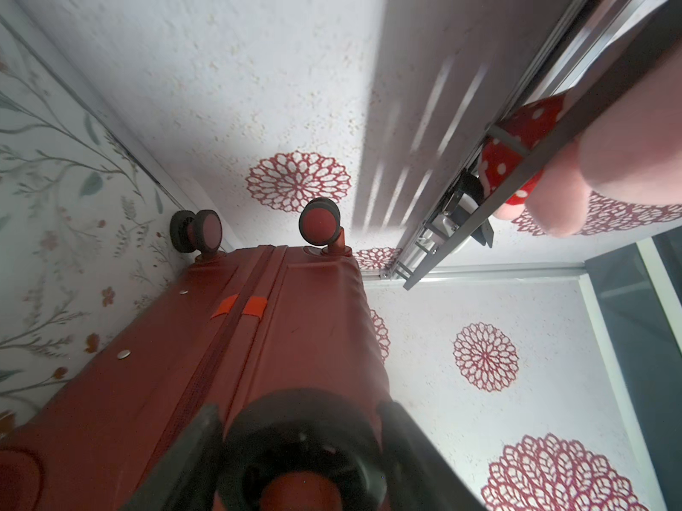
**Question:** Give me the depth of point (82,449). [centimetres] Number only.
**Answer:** 13.8

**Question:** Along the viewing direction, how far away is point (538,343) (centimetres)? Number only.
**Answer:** 85.4

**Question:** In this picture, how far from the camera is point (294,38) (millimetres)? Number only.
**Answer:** 237

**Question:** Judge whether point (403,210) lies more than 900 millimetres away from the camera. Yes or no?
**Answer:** no

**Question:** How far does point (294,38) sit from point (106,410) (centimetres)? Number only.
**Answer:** 29.1

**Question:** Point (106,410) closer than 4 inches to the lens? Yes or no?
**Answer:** no

